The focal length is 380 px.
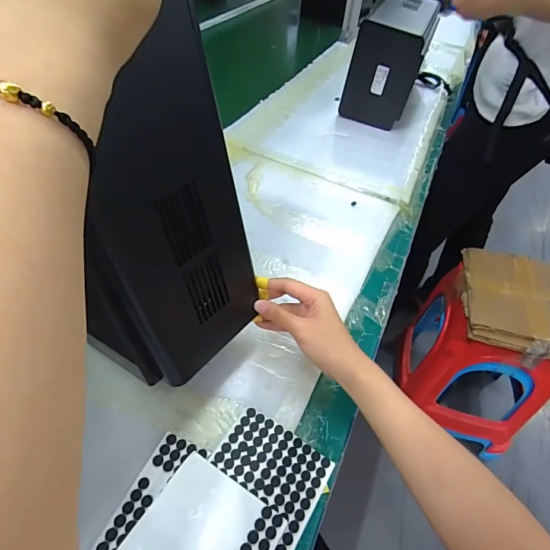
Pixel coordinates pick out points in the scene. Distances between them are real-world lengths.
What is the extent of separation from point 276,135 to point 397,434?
0.661m

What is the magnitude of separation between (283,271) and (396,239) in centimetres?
21.5

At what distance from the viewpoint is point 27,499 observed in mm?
92

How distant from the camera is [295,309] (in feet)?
1.424

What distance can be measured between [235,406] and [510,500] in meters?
0.263

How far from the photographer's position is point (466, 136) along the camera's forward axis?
896mm

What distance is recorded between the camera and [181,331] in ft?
1.084

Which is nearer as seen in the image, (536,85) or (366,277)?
(366,277)

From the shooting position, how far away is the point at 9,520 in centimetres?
8.7

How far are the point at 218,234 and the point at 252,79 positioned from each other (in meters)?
1.264

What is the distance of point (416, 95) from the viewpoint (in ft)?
3.428

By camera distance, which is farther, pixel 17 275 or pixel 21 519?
pixel 17 275

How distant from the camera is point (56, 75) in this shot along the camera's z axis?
0.506 feet

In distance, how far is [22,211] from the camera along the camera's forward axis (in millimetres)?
121

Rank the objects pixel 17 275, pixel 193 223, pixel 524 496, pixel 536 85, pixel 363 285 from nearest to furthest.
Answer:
pixel 17 275 < pixel 193 223 < pixel 363 285 < pixel 536 85 < pixel 524 496

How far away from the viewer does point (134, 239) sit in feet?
0.911

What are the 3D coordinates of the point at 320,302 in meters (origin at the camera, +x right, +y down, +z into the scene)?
(0.049, 0.030, 0.395)

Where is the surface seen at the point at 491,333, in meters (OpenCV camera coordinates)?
(0.469, 0.126, 0.786)

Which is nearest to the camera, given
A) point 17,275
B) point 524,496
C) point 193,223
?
point 17,275

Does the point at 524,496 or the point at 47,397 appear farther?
the point at 524,496

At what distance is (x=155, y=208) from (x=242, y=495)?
0.260m

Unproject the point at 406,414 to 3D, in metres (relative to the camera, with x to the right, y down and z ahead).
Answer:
(0.124, 0.131, 0.341)

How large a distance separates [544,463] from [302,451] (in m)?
1.116
